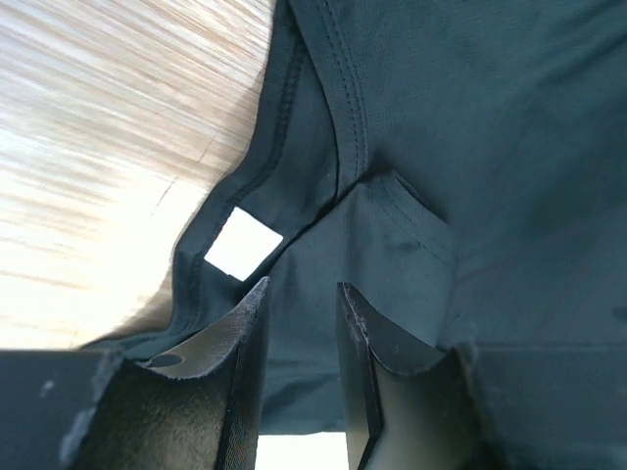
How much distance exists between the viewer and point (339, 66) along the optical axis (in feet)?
0.48

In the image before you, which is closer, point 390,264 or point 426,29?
point 426,29

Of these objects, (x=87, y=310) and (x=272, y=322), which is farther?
(x=272, y=322)

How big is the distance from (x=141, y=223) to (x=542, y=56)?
19.5 cm

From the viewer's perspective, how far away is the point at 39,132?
0.419 ft

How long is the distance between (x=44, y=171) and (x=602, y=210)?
11.68 inches

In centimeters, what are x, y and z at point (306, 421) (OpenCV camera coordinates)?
(-0.6, 12.8, 26.5)

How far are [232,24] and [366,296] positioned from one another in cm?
15.3

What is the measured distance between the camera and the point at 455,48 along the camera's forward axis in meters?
0.16

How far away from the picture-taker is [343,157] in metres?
0.17

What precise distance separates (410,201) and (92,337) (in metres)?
0.17

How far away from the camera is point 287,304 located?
0.21 meters

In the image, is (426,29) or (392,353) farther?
(426,29)

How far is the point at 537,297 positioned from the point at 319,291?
163mm

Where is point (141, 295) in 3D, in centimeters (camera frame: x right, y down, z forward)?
(-8.1, 2.7, 17.9)

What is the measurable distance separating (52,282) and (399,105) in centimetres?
16.6

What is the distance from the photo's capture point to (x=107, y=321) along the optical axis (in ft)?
0.59

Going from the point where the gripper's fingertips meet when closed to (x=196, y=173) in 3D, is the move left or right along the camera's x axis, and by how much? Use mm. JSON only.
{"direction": "left", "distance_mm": 44}

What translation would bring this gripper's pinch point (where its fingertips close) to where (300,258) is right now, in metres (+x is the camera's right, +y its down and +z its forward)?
(-0.004, -0.007, 0.044)

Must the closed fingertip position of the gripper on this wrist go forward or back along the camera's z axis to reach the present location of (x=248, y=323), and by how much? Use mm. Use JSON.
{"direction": "back", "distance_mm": 52}

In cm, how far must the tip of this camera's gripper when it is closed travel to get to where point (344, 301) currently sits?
3.4

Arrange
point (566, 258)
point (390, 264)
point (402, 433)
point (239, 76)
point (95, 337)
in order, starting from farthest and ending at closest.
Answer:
point (566, 258) > point (390, 264) > point (95, 337) > point (239, 76) > point (402, 433)

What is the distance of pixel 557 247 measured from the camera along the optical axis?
25.1 cm

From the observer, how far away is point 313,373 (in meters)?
0.25

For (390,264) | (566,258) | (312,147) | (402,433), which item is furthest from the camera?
(566,258)

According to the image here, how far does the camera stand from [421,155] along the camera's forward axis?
0.19m

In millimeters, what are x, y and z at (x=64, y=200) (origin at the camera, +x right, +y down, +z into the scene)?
(-94, -14, 143)
